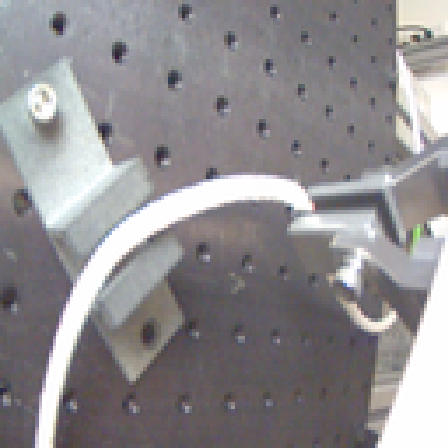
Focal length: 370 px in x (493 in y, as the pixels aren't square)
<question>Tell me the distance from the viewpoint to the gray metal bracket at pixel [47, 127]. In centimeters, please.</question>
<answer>roughly 11.0cm</answer>
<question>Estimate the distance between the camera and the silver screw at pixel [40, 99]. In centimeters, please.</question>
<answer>roughly 10.6cm</answer>
